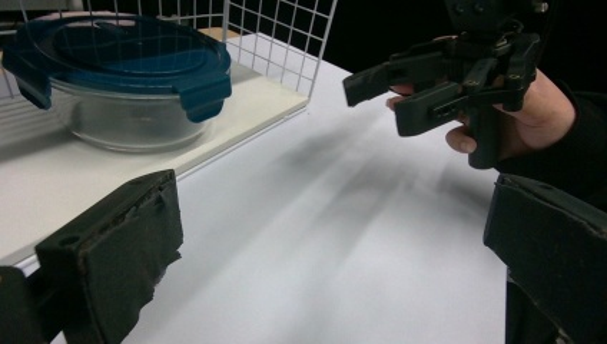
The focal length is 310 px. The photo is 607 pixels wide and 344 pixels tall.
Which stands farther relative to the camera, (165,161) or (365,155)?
(365,155)

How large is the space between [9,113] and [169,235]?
0.888 ft

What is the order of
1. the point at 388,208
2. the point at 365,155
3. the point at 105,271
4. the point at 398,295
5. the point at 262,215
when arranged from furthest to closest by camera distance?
the point at 365,155
the point at 388,208
the point at 262,215
the point at 398,295
the point at 105,271

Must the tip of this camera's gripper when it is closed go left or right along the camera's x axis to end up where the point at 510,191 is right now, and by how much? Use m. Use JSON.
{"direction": "right", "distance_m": 0.044}

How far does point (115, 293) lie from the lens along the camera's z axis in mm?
61

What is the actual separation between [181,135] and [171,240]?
0.635ft

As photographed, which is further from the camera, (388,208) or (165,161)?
(388,208)

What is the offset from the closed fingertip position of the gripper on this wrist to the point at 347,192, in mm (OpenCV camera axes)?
(32, 18, 190)

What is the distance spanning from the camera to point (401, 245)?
26.4 cm

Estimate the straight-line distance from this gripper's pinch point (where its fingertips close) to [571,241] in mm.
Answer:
67

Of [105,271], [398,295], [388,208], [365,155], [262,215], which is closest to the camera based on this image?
[105,271]

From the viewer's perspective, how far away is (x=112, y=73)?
20.6cm

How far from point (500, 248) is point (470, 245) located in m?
0.23

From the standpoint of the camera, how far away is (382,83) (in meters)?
0.27

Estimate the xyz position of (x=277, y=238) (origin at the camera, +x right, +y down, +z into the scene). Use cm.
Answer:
(-2.0, 5.1, 23.8)

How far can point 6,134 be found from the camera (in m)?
0.23

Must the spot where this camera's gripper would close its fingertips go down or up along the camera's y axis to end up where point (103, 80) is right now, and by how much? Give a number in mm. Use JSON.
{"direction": "up", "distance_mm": 60}

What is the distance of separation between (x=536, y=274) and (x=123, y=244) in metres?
0.09

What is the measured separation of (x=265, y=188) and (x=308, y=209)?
43mm

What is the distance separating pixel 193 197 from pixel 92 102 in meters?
0.10

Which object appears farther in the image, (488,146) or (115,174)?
(488,146)

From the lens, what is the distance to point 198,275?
0.20 m

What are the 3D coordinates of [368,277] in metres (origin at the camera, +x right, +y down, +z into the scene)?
(0.048, 0.078, 0.230)

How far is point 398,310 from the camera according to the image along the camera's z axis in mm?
214

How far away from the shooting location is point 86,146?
0.24m

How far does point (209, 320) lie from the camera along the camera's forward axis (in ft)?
0.59

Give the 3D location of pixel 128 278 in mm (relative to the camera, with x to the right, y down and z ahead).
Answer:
(-37, 22, 65)
